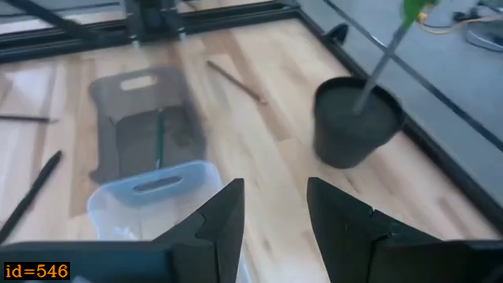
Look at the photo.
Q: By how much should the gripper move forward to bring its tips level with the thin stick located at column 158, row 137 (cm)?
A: 29.9 centimeters
